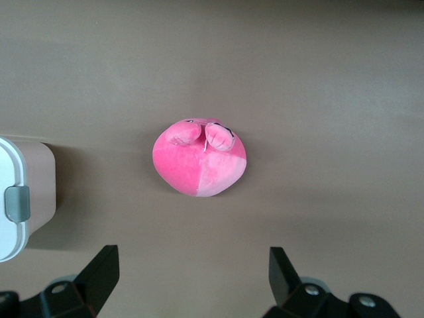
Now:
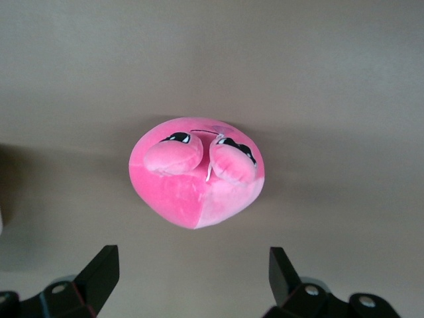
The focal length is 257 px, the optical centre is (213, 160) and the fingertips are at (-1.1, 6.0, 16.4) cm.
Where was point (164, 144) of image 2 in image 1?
[178, 124]
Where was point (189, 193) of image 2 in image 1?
[193, 161]
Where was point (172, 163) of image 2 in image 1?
[183, 131]
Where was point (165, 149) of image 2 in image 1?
[179, 126]
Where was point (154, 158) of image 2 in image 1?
[172, 129]
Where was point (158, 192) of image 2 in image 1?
[172, 163]
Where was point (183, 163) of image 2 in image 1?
[189, 132]
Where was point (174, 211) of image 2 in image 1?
[183, 176]
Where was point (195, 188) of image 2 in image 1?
[197, 156]
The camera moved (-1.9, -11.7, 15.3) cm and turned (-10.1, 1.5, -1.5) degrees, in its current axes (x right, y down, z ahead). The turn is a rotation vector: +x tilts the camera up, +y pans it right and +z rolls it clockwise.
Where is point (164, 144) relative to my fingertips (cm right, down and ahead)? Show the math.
Match in image 1: (178, 124)
Lens distortion: small
Without the rotation = (178, 124) rotated by (10.1, -1.5, 1.5) degrees = (171, 75)
Disparity in y = 75 - 144 = -69 px
Pixels from centre = 75 - 160 = -85 px
Depth = (focal length * move down - pixels from centre * move ahead) / disparity = (257 * (-11.7) - (-85) * 15.3) / (-69) = (-3006.9 - (-1300.5)) / (-69) = -1706.4 / (-69) = 24.7 cm
Right of the camera = (x - centre x) * depth / focal length = (164 - 213) * 24.7 / 257 = -4.7 cm
Down from the camera = (y - centre y) * depth / focal length = (144 - 160) * 24.7 / 257 = -1.5 cm
From the fingertips = (right, down, depth) - fingertips = (-4.7, -1.5, 24.7) - (-1.1, 6.0, 16.4) = (-3.6, -7.5, 8.3) cm
Between the fingers? no
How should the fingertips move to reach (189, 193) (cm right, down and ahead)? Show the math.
Match in image 1: (193, 161)
Lens distortion: small
Without the rotation = (193, 161) rotated by (10.1, -1.5, 1.5) degrees = (186, 115)
Disparity in y = 115 - 193 = -78 px
Pixels from centre = 115 - 160 = -45 px
Depth = (focal length * move down - pixels from centre * move ahead) / disparity = (257 * (-11.7) - (-45) * 15.3) / (-78) = (-3006.9 - (-688.5)) / (-78) = -2318.4 / (-78) = 29.7 cm
Right of the camera = (x - centre x) * depth / focal length = (189 - 213) * 29.7 / 257 = -2.8 cm
Down from the camera = (y - centre y) * depth / focal length = (193 - 160) * 29.7 / 257 = 3.8 cm
From the fingertips = (right, down, depth) - fingertips = (-2.8, 3.8, 29.7) - (-1.1, 6.0, 16.4) = (-1.7, -2.2, 13.3) cm
Between the fingers? no
